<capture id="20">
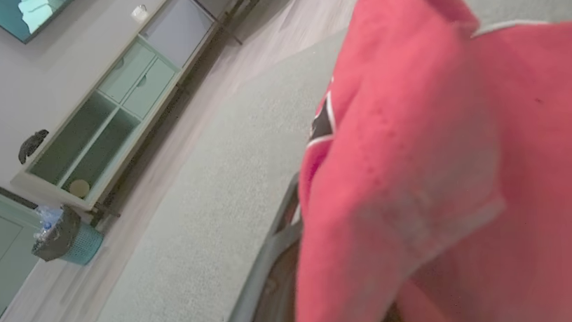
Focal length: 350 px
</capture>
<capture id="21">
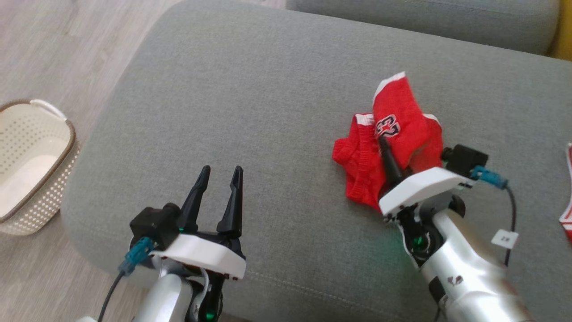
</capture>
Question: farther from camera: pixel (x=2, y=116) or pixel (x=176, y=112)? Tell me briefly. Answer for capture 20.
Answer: Pixel (x=176, y=112), by depth.

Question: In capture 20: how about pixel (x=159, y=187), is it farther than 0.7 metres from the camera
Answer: yes

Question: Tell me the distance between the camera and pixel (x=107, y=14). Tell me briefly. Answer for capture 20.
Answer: Depth: 2.34 metres.

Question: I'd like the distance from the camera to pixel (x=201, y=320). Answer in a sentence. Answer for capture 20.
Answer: It's about 0.25 metres away.

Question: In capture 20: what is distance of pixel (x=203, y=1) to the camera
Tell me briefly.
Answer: Somewhere near 2.47 metres.

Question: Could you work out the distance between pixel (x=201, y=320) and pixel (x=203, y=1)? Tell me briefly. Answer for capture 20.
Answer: About 2.60 metres, straight-line.

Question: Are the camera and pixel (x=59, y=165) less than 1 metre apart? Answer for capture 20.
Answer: no

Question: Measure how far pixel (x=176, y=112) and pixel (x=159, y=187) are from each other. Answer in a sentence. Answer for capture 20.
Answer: I'd say 0.82 metres.

